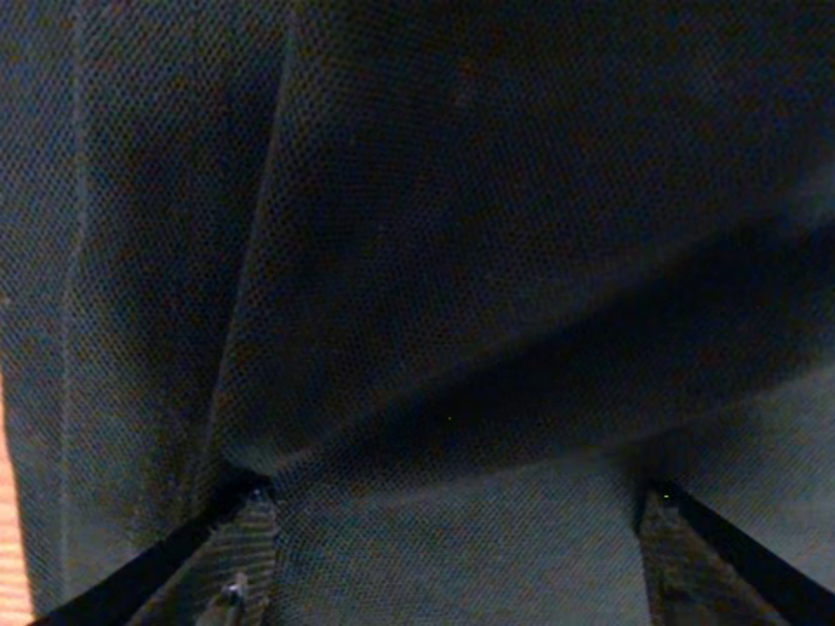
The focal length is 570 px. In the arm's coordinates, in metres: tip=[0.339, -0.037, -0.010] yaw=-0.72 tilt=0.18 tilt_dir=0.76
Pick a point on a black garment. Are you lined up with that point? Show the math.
Black garment: at (460, 261)
Spot straight below the gripper: (440, 509)
Gap right in the image ≈ 0.003 m
Gap up in the image ≈ 0.042 m
Image right, in the arm's axes = (cos(yaw), sin(yaw)) = (cos(-0.72), sin(-0.72)) = (0.752, -0.659)
Image up, in the arm's axes = (-sin(yaw), cos(yaw)) = (0.659, 0.752)
Move = gap right · image right + gap up · image up = 0.003 · (0.752, -0.659) + 0.042 · (0.659, 0.752) = (0.030, 0.030) m
New position = tip + move = (0.339, -0.037) + (0.030, 0.030) = (0.369, -0.007) m
Distance to move = √(0.030² + 0.030²) = 0.042 m
Lined up (within 0.02 m)? 0.042 ≥ 0.02, so no
